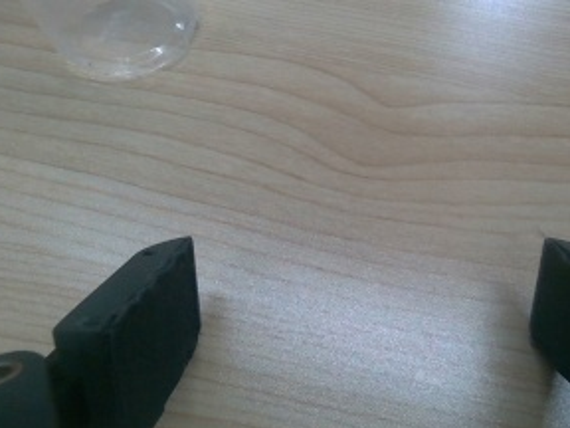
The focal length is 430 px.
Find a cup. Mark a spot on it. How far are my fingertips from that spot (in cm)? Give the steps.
Where the fingertips would meet: pixel (361, 262), depth ≈ 11.2 cm
Cup: pixel (117, 38), depth ≈ 15.3 cm
Forward = object depth − fingertip depth = 15.3 − 11.2 = 4.1 cm
Right of the fingertips ≈ -8.4 cm
Down from the fingertips ≈ -7.8 cm
Total distance = √(forward² + right² + down²) = √(4.1² + (-8.4)² + (-7.8)²) = 12.2 cm
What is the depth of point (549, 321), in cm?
8.5
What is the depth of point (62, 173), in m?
0.12
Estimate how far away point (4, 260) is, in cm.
11.2
